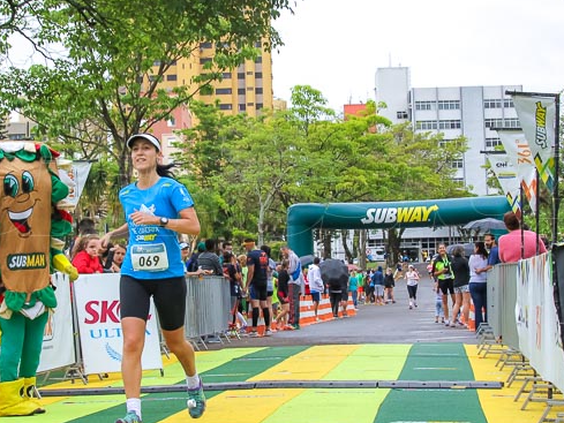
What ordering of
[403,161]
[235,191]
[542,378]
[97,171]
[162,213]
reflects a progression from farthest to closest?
1. [403,161]
2. [235,191]
3. [97,171]
4. [542,378]
5. [162,213]

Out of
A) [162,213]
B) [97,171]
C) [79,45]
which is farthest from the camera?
[97,171]

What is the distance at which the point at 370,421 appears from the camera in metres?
7.87

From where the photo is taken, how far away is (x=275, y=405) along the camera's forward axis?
29.5 ft

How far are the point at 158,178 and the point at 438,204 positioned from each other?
37.8 metres

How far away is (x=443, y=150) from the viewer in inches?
3115

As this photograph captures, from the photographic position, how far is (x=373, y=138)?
220ft

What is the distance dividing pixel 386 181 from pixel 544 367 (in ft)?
195

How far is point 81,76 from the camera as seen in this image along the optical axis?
21.0m

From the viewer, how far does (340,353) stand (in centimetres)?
1666

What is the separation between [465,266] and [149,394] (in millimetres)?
15257

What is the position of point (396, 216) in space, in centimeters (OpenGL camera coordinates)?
(464, -17, -4501)

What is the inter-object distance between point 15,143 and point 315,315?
2455cm

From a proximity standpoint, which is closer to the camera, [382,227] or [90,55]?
[90,55]

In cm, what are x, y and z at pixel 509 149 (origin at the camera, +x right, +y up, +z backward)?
(376, 104, -1828)

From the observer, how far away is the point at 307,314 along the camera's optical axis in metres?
37.8

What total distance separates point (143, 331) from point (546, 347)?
3376 millimetres

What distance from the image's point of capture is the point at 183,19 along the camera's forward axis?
15081mm

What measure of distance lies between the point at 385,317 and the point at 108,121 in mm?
10360

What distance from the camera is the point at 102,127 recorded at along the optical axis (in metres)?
40.9

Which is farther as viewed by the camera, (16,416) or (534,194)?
(534,194)

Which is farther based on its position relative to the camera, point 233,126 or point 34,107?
point 233,126

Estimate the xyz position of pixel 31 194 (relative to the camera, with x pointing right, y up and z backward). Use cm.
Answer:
(-208, 14, -902)
